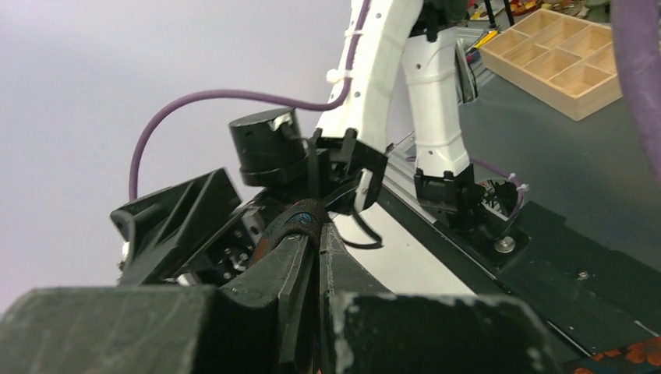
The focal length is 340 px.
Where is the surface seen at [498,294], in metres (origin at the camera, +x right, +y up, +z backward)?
(0.250, -0.153, -0.493)

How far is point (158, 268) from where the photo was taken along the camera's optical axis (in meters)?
0.14

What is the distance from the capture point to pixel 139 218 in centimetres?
19.6

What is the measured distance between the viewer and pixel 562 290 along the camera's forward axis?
45.0cm

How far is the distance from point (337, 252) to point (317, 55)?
64.9cm

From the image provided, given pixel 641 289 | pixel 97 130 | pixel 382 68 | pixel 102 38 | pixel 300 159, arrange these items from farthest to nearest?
pixel 97 130 → pixel 102 38 → pixel 641 289 → pixel 382 68 → pixel 300 159

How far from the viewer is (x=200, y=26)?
1.914 ft

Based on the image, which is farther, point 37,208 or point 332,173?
point 37,208

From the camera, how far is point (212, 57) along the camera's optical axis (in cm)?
60.9

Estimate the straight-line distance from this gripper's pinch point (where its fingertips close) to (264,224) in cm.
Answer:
7.4

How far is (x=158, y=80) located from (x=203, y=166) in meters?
0.18

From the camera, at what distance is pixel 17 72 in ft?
1.68

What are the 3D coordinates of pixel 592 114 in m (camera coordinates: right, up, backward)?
(0.475, 0.139, -0.600)

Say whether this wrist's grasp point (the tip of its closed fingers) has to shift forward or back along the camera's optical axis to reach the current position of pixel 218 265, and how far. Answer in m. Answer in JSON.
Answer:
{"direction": "forward", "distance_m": 0.067}

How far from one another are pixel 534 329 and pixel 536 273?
0.54 metres

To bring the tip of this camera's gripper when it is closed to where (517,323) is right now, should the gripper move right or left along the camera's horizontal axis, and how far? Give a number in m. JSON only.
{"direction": "right", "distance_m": 0.023}

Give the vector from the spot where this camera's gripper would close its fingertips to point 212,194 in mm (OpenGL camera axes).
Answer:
(-55, 15, -24)

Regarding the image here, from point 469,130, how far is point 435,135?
0.33m

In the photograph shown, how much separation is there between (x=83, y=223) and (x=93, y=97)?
0.24m

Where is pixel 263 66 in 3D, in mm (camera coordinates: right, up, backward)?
(-125, 241, -649)

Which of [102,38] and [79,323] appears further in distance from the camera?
[102,38]

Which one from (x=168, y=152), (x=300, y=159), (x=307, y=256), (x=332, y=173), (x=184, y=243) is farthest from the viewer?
(x=168, y=152)

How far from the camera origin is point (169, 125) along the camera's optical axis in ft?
2.05

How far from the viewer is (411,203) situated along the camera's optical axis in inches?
27.09

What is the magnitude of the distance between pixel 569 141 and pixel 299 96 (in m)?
0.51

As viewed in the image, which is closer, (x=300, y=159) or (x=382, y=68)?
(x=300, y=159)

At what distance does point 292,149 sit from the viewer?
0.897 ft
